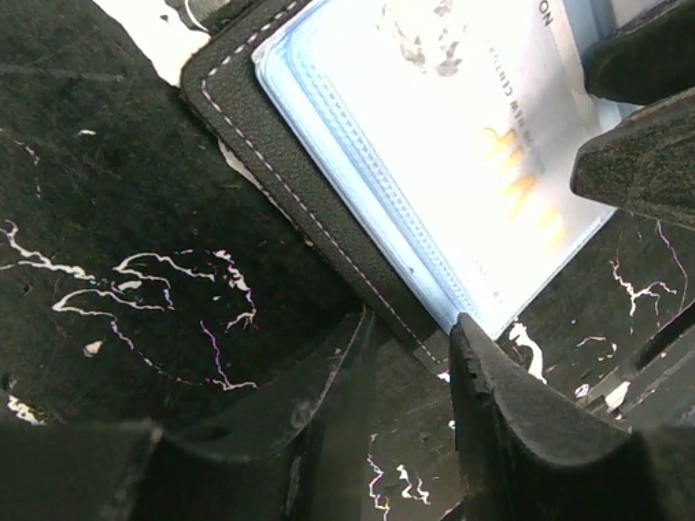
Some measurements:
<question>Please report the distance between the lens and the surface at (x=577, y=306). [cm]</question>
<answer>approximately 18.5 centimeters</answer>
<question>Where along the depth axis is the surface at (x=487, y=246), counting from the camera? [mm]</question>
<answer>approximately 143 millimeters</answer>
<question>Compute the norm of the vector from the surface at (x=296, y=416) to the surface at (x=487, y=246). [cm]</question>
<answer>approximately 7.6 centimeters</answer>
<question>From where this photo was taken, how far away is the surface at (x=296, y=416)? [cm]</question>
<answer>approximately 8.4 centimeters</answer>
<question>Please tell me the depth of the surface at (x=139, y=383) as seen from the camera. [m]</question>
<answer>approximately 0.134 meters</answer>
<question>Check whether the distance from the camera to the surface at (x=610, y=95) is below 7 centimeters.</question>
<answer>no</answer>
